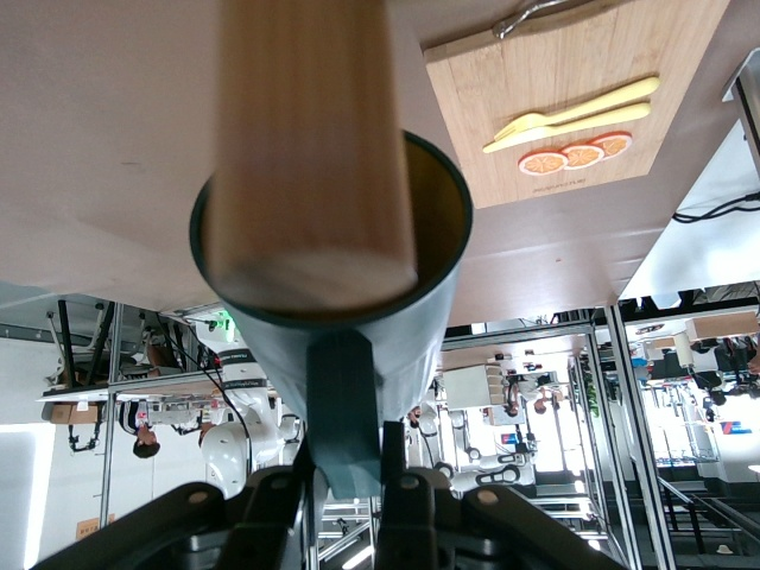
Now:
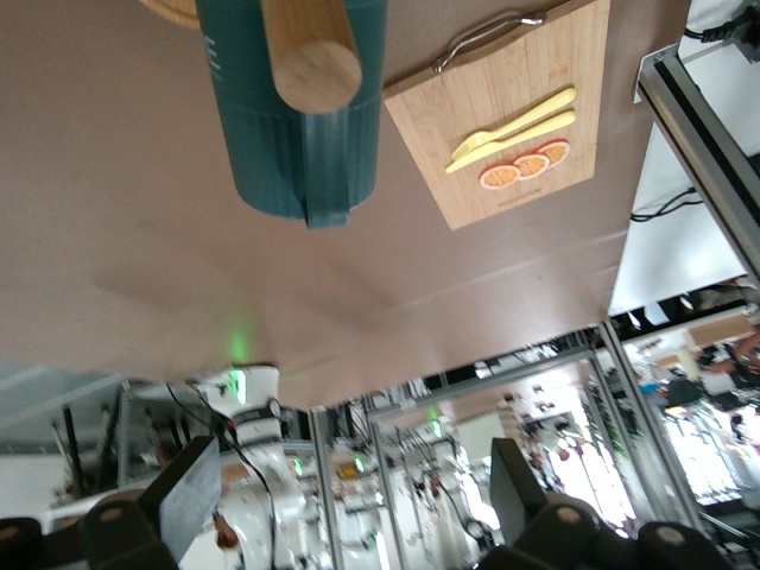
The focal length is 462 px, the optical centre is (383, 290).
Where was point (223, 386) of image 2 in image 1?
[213, 323]
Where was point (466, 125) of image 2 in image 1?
[518, 104]
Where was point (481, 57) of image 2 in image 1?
[556, 28]
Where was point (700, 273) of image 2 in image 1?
[724, 273]
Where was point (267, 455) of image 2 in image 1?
[251, 398]
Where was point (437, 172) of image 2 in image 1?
[473, 150]
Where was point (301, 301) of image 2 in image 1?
hidden
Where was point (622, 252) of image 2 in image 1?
[652, 247]
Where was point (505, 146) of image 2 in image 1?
[558, 133]
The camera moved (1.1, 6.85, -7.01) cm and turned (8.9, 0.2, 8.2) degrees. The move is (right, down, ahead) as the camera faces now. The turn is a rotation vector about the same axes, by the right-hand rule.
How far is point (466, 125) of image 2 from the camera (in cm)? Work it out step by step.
Match in image 1: (518, 104)
Lens distortion: small
Corrected for the turn = (518, 104) rotated by (-8.9, -0.2, -8.2) degrees = (488, 167)
Shift in y = 167 - 125 = 42 px
Pixels from centre = 167 - 290 = -123 px
Depth = (focal length · move down - pixels from centre · move ahead) / shift = (462 · 6.85 - (-123) · (-7.01)) / 42 = (3164.7 - 862.23) / 42 = 2302.47 / 42 = 54.8 cm
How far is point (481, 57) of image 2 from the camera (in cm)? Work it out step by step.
Match in image 1: (556, 28)
Lens distortion: small
Corrected for the turn = (556, 28) rotated by (-8.9, -0.2, -8.2) degrees = (510, 96)
Shift in y = 96 - 57 = 39 px
Pixels from centre = 96 - 290 = -194 px
Depth = (focal length · move down - pixels from centre · move ahead) / shift = (462 · 6.85 - (-194) · (-7.01)) / 39 = (3164.7 - 1359.94) / 39 = 1804.76 / 39 = 46.3 cm
